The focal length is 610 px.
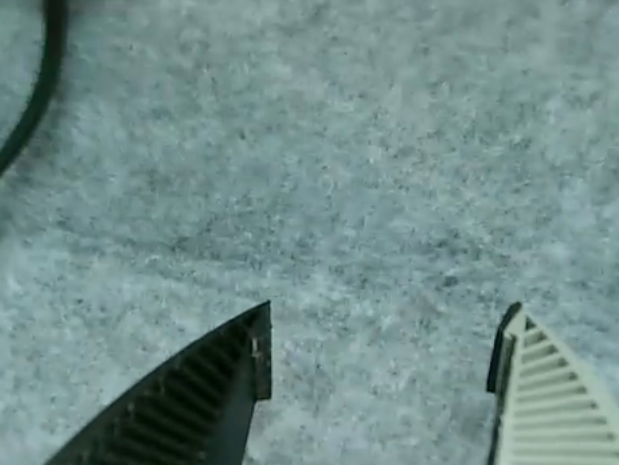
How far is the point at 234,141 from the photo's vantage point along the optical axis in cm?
13.6

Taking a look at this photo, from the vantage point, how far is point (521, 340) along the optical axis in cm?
11.3

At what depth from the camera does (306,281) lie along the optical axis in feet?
0.45

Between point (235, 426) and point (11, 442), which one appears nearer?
point (235, 426)

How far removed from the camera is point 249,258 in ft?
0.45

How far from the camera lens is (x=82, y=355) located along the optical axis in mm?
141

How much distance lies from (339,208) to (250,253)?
0.02 metres

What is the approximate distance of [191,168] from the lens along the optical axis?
13.7 centimetres

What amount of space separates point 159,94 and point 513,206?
0.08 m

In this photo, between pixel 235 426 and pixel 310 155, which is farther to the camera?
pixel 310 155

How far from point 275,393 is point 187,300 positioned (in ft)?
0.10

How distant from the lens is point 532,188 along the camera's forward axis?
13.4 cm

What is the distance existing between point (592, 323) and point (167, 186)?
0.10 metres

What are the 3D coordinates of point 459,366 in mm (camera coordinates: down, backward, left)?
(30, -137, -33)

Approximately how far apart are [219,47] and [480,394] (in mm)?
96

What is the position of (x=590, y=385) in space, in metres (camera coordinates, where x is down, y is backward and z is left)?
(0.025, -0.103, -0.046)

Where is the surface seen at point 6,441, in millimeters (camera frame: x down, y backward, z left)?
(50, -144, 72)

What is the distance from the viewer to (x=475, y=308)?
0.14m

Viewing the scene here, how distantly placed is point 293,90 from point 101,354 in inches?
2.95

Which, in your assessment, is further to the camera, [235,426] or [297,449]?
[297,449]

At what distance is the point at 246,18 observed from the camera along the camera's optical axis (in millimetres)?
133
